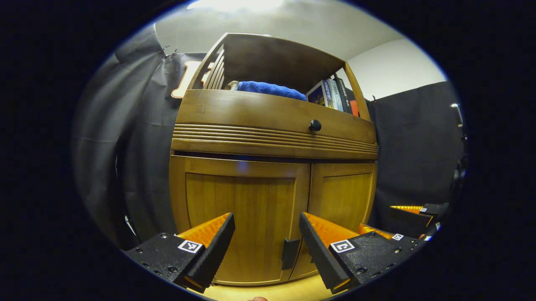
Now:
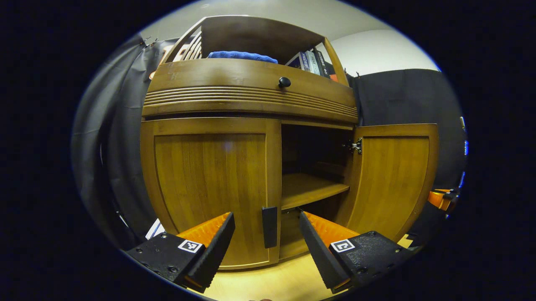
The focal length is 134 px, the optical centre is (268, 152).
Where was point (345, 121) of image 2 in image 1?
[366, 159]
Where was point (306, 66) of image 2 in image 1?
[329, 97]
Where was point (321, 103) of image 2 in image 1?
[346, 144]
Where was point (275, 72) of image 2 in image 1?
[305, 113]
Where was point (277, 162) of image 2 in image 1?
[303, 202]
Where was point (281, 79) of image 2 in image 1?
[312, 122]
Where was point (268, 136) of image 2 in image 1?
[297, 180]
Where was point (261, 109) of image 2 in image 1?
[293, 154]
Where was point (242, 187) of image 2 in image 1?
[269, 223]
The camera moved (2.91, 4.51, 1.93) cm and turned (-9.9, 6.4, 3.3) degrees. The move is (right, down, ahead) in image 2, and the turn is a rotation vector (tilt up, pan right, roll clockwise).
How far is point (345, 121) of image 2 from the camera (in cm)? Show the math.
Same point in image 1: (366, 159)
Lens distortion: too large to triangulate
Depth ≈ 30.4 cm
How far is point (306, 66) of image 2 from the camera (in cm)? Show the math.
Same point in image 1: (329, 97)
Lens distortion: too large to triangulate
Depth ≈ 41.2 cm
